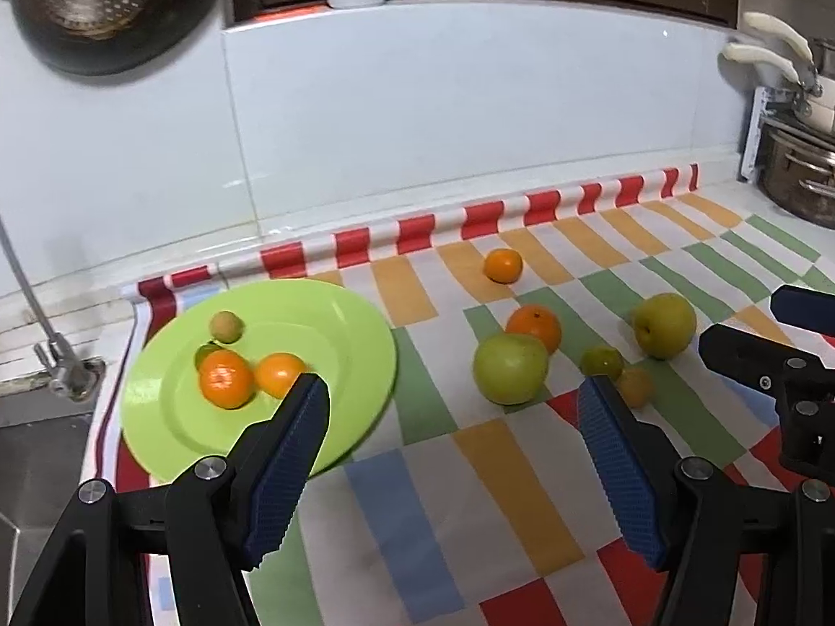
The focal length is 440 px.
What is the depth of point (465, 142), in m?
0.45
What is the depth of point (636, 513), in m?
0.07
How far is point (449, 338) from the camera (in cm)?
34.6
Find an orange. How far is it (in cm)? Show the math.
Location: (532, 318)
Edges: (513, 313), (561, 337)
Apparent span = √((561 - 513)² + (337 - 313)²) = 54 px
True span ≈ 4.0 cm
Depth = focal length · true span / apparent span = 440 · 4.0 / 54 = 32.6 cm
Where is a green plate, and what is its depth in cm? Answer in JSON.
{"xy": [320, 322], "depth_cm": 35.2}
